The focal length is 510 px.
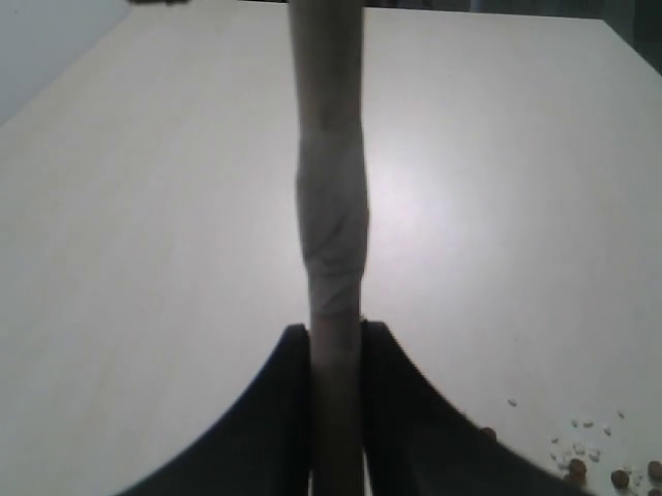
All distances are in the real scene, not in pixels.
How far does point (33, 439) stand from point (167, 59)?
1.519 feet

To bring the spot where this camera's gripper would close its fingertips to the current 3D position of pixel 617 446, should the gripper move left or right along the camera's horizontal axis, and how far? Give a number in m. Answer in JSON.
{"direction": "right", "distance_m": 0.139}

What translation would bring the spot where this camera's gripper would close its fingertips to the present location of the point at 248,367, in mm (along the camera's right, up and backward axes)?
(-46, -46, -161)

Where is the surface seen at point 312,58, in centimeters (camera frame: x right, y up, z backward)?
(-0.2, 2.5, -7.8)

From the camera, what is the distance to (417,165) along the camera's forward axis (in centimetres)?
44.0

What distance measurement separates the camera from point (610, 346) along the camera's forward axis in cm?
29.8

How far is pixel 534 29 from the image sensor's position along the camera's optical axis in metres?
0.717

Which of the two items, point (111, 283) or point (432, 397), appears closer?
point (432, 397)

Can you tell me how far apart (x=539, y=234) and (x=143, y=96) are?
39.9 cm

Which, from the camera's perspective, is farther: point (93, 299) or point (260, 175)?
point (260, 175)

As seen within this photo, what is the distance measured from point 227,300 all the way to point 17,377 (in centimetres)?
11.6

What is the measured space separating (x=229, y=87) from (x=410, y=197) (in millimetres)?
258

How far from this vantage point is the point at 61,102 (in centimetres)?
50.8

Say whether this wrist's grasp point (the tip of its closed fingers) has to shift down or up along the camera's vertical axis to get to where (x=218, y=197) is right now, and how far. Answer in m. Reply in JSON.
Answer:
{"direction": "up", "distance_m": 0.053}

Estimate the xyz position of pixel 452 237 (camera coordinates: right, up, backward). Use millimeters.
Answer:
(89, -9, -369)

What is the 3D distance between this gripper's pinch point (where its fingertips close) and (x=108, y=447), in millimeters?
180

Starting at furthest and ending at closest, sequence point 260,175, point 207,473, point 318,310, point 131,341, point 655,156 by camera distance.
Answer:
1. point 655,156
2. point 260,175
3. point 131,341
4. point 318,310
5. point 207,473

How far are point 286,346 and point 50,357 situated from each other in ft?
0.771

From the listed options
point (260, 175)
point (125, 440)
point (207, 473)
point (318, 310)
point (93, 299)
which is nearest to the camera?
point (207, 473)

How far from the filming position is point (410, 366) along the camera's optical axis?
9.4 cm

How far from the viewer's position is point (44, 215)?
0.375m

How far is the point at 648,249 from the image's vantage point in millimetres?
364

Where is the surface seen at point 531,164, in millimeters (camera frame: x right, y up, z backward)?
(176, 53, -446)

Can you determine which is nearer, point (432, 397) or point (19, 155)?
point (432, 397)

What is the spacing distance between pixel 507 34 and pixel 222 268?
55.4 centimetres

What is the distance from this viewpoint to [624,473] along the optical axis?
0.239 metres

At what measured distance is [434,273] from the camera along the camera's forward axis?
1.113 feet
